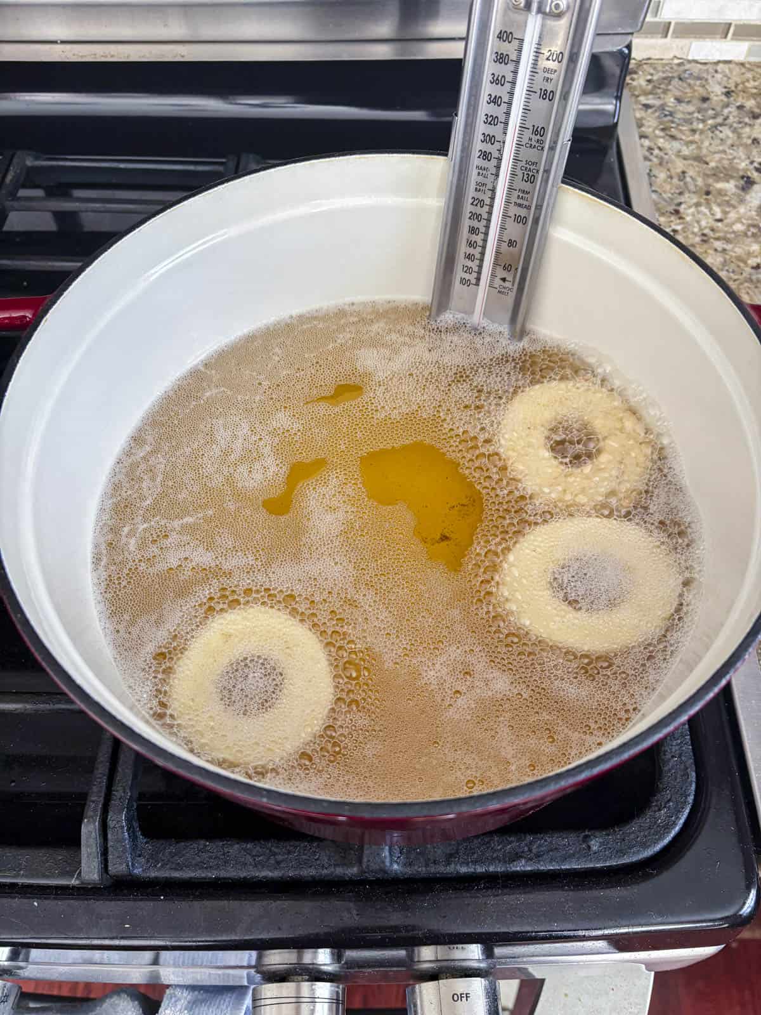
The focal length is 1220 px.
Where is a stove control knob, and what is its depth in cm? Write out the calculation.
Position in the image: (299, 963)
Endpoints: (257, 964), (341, 962)
Size in the image = sqrt((341 - 257)**2 + (964 - 962)**2) = 84 px
Actual size ~ 4.2 cm
Depth = focal length * actual size / size in the image = 1220 * 4.2 / 84 = 61.0 cm
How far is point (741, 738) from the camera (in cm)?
65.7
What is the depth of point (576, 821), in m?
0.635
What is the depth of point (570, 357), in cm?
80.8
